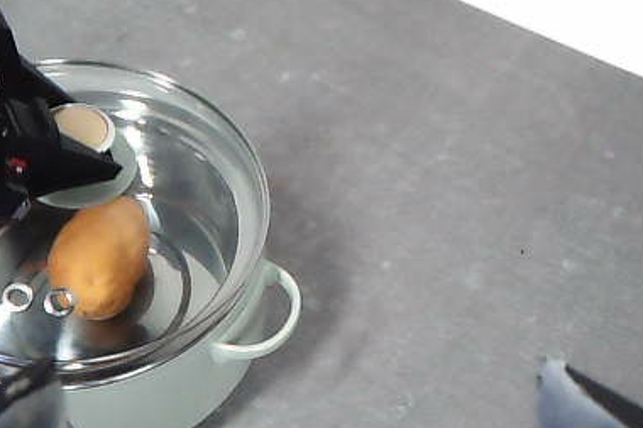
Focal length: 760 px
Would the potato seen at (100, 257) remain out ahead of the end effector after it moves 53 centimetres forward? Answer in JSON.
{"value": false}
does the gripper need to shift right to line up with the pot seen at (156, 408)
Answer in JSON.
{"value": false}
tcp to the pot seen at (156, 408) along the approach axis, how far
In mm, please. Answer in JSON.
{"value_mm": 282}
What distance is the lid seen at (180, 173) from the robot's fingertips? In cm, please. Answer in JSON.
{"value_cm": 43.3}
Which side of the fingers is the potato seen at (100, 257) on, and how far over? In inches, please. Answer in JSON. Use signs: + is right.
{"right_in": -5.3}
